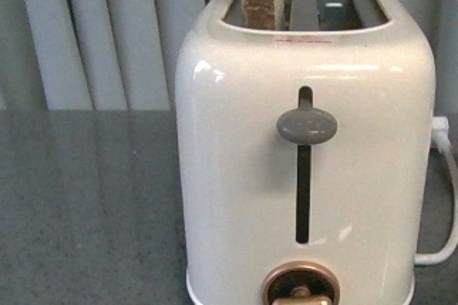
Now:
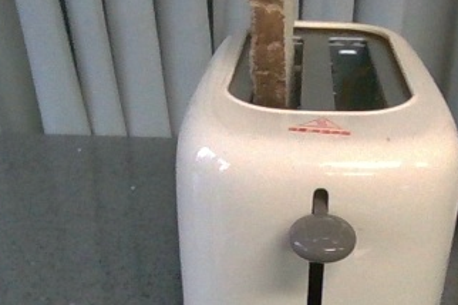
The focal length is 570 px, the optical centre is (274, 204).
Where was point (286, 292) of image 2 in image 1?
[277, 192]
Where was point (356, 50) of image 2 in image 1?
[342, 3]
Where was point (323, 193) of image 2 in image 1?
[308, 91]
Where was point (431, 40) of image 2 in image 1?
[417, 12]
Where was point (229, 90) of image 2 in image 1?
[223, 20]
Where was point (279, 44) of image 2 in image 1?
out of view
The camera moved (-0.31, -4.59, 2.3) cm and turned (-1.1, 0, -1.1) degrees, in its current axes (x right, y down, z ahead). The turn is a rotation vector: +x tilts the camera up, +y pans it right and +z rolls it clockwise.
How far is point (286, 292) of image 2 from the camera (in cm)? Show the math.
Same point in image 1: (277, 192)
Lens distortion: small
Without the rotation = (277, 192) rotated by (1.1, 0, 1.1) degrees = (277, 181)
Disparity in y = 181 − 292 = -111 px
Pixels from centre = 181 − 204 = -23 px
Depth = (focal length × move down − pixels from centre × move ahead) ÷ disparity = (570 × (-4.59) − (-23) × 2.3) ÷ (-111) = (-2616.3 − (-52.9)) ÷ (-111) = -2563.4 ÷ (-111) = 23.1 cm
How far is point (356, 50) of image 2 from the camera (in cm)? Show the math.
Same point in image 1: (342, 3)
Lens distortion: small
Without the rotation = (342, 3) rotated by (1.1, 0, 1.1) degrees = (346, -8)
Disparity in y = -8 − 50 = -58 px
Pixels from centre = -8 − 204 = -212 px
Depth = (focal length × move down − pixels from centre × move ahead) ÷ disparity = (570 × (-4.59) − (-212) × 2.3) ÷ (-58) = (-2616.3 − (-487.6)) ÷ (-58) = -2128.7 ÷ (-58) = 36.7 cm
